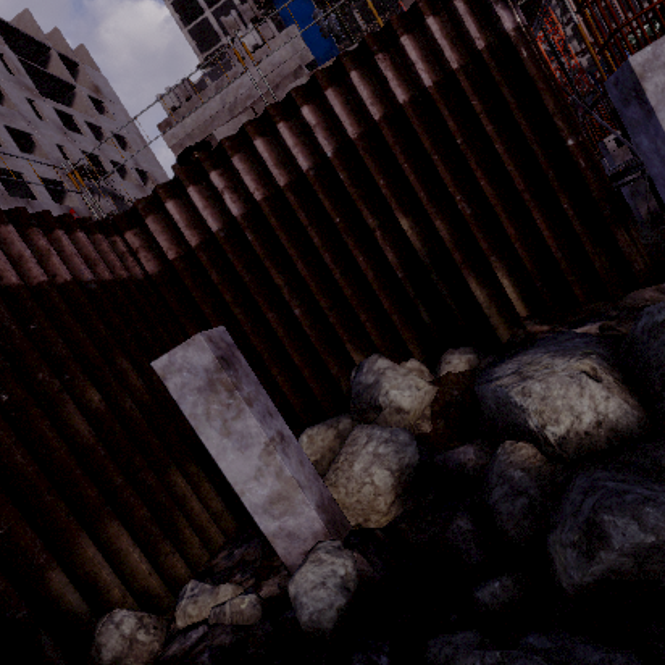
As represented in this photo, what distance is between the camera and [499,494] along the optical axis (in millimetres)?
5012

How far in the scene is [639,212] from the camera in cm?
1763

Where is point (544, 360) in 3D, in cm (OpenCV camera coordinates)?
(265, 37, 618)

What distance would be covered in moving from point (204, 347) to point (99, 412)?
2844mm

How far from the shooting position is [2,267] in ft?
23.3

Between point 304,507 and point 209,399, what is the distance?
1.44 m

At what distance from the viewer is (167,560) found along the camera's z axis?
6.63 metres

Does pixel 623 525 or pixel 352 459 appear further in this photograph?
pixel 352 459

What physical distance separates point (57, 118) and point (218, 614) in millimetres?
50887

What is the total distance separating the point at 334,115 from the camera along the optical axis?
363 inches

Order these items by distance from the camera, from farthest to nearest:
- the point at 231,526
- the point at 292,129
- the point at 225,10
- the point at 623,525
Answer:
the point at 225,10 → the point at 292,129 → the point at 231,526 → the point at 623,525

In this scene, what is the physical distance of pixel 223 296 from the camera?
393 inches

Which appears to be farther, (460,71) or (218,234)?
(218,234)

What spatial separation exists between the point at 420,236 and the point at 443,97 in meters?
2.29

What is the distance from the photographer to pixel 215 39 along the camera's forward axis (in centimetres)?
7908

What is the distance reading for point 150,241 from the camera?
33.6 feet

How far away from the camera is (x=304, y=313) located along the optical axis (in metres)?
9.76

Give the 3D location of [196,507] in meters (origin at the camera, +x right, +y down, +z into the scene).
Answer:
(-1.97, 2.60, 7.63)

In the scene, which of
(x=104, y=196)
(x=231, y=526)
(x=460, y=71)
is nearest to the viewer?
(x=231, y=526)

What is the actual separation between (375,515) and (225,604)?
1799mm

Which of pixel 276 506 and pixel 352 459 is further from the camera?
pixel 352 459

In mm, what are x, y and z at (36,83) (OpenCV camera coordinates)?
(-26165, -22038, 50651)

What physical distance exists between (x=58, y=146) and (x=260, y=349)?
42877mm
